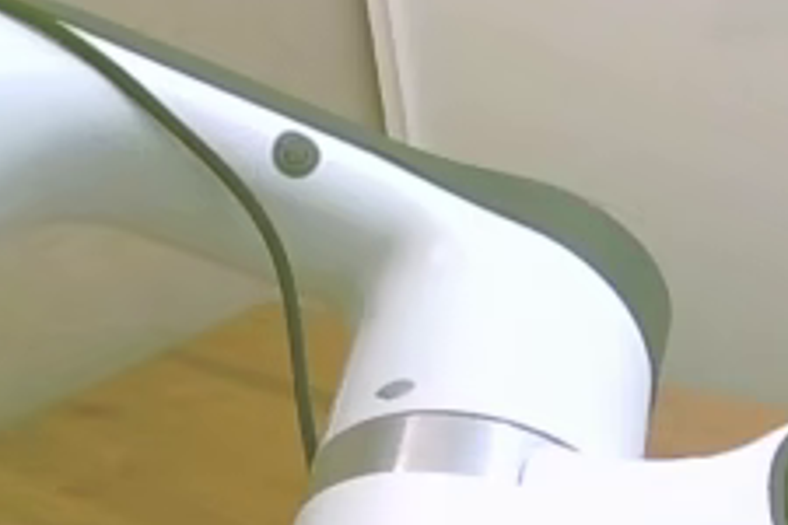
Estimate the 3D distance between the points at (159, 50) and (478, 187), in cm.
10.5
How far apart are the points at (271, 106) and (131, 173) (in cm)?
4.5
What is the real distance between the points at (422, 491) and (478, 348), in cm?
4.9
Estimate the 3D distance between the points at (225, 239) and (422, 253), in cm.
6.0
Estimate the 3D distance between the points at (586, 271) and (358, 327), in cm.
7.2
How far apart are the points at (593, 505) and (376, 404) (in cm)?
6.9
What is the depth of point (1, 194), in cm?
36.3
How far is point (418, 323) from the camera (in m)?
0.394
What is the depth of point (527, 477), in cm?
35.0
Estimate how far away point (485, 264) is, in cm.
40.5
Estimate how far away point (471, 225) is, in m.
0.415
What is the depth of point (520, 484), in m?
0.348
